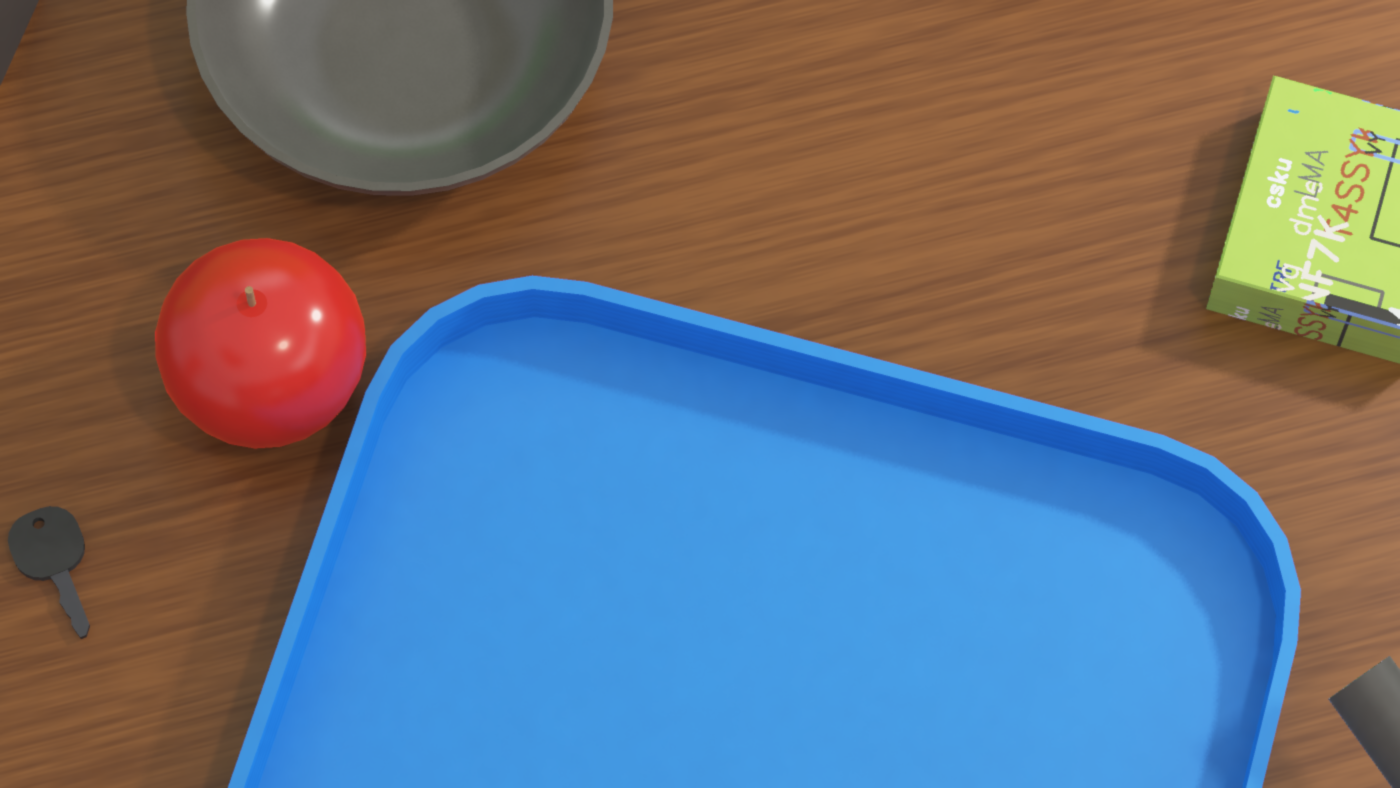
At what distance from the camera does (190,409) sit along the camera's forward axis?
1.294m

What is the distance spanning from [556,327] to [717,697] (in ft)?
0.456

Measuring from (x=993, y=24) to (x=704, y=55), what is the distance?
3.93 inches

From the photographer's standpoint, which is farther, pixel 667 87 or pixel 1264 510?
pixel 667 87

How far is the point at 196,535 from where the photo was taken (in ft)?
4.319

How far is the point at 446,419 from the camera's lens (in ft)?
4.363

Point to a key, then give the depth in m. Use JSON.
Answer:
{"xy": [51, 556], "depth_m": 1.310}

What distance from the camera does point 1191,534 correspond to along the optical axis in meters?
1.316

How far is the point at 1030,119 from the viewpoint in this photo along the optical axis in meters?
1.378

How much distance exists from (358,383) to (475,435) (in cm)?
4.4

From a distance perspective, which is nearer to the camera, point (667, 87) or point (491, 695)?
point (491, 695)

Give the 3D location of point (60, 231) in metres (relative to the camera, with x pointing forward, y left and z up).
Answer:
(1.359, 0.214, 0.054)

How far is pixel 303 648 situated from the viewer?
1294 mm

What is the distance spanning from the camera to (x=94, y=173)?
1367 mm

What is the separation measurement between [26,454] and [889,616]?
0.286m

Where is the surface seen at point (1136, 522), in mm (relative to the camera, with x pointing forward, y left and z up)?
(1318, -141, -42)

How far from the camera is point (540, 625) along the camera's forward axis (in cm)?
130.2
